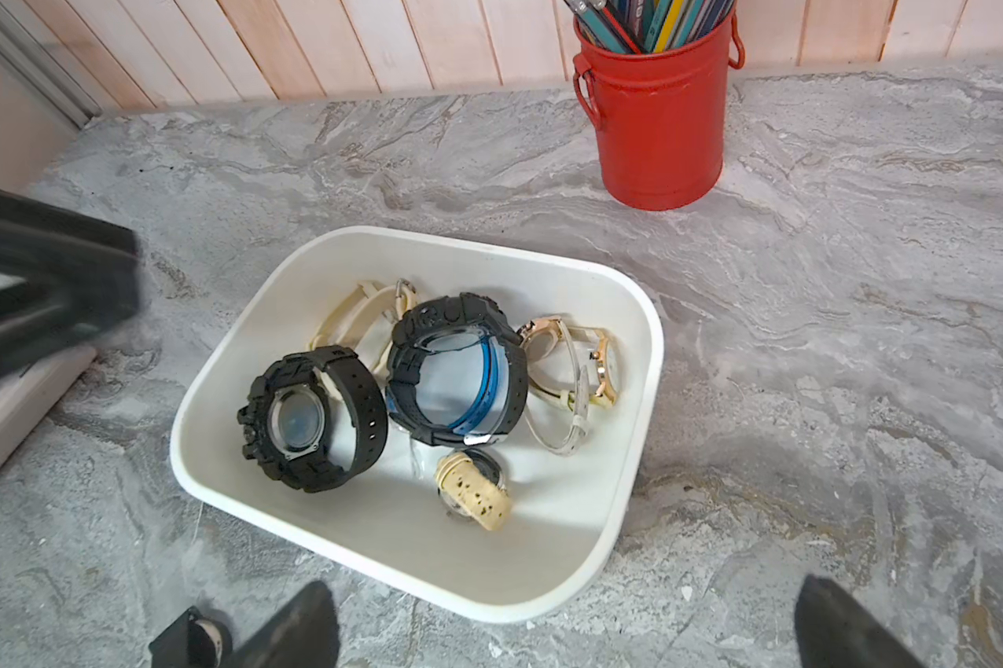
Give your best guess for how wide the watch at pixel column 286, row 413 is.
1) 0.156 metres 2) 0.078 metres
2
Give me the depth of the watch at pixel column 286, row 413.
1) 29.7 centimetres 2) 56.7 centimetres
1
